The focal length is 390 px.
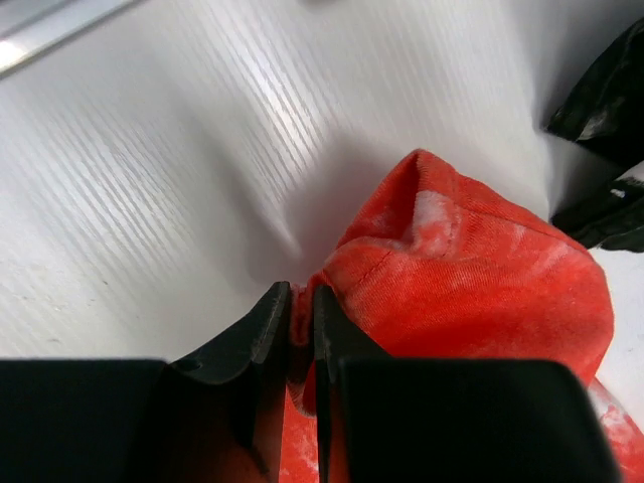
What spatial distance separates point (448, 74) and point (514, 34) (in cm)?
3.6

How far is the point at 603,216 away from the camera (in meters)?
0.182

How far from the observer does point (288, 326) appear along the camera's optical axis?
125mm

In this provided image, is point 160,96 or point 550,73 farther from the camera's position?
point 550,73

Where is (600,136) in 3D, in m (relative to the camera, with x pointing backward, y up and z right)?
(-0.184, 0.053, 0.134)

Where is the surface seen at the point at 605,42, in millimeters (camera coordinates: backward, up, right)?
(-185, 98, 137)

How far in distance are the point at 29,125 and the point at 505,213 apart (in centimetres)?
18.1

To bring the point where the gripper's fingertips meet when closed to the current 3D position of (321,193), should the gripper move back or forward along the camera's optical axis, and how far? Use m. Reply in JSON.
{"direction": "forward", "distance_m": 0.025}

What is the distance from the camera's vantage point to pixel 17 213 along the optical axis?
0.486 ft

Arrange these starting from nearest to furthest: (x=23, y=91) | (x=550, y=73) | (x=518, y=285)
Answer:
(x=23, y=91)
(x=518, y=285)
(x=550, y=73)

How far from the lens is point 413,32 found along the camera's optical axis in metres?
0.164

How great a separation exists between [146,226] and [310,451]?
0.447 feet

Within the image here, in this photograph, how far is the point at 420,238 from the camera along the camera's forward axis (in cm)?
14.6

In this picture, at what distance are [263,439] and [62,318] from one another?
125mm

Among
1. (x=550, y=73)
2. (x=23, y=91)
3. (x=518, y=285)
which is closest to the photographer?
(x=23, y=91)

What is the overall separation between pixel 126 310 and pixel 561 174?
221mm

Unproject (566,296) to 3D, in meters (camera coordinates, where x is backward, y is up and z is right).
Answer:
(-0.170, -0.021, 0.108)

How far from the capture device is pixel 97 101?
0.144 m

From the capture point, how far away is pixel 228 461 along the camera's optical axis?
0.061m

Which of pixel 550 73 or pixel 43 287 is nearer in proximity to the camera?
pixel 43 287

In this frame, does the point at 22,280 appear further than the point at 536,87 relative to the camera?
No

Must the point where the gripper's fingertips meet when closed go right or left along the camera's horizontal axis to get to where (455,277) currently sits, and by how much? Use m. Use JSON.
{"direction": "right", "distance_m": 0.060}

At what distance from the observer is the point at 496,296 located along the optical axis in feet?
0.532

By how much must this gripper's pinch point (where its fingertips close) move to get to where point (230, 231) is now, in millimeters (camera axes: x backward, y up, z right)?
(-20, 24, -32)

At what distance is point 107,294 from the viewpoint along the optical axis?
16.4 cm

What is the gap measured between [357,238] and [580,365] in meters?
0.121

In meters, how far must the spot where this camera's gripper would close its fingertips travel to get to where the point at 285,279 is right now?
0.033
